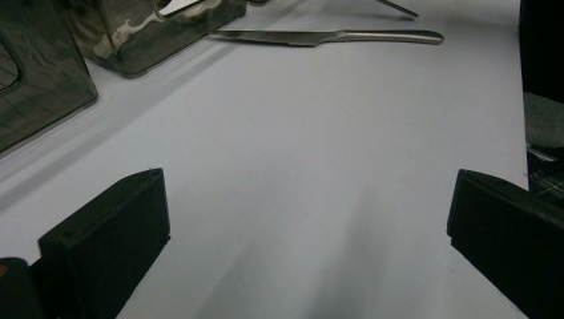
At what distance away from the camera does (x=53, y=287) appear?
5.2 cm

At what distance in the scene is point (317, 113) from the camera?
204 mm

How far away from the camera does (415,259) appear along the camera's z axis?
141mm

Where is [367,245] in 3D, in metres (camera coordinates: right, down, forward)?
(0.043, 0.043, 0.144)

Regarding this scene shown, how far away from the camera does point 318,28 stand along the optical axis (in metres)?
0.29

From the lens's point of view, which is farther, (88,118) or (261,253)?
(88,118)

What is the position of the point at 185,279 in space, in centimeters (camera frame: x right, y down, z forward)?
(-4.2, 5.2, 12.5)

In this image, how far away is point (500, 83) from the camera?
255 millimetres

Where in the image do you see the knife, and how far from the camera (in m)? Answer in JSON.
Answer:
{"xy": [326, 37], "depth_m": 0.268}

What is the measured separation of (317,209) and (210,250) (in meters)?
0.06

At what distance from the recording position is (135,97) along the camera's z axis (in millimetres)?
196

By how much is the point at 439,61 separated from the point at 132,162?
272 millimetres

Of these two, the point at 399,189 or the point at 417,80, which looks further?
the point at 417,80

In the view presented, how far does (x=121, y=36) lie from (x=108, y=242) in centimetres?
17.4

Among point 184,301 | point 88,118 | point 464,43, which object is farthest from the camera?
point 464,43

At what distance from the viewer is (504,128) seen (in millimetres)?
214

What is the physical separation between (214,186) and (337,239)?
70mm

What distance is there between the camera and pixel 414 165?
0.596 feet
